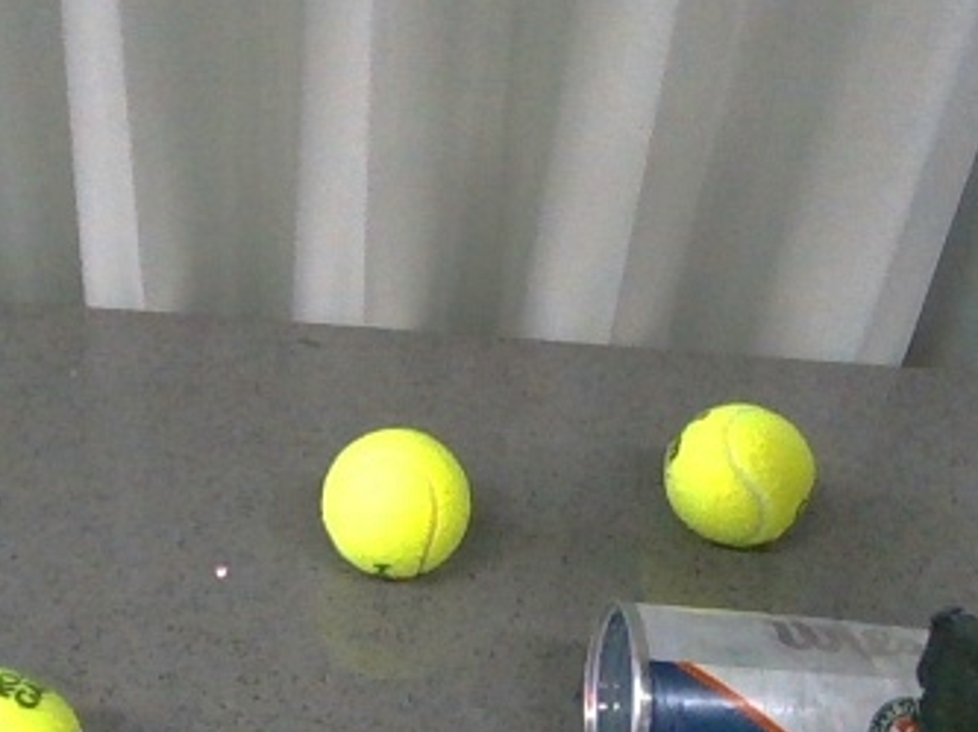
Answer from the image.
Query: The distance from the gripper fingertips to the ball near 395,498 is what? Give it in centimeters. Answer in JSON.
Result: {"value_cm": 40.5}
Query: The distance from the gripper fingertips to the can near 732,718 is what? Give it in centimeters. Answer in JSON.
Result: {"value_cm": 32.5}
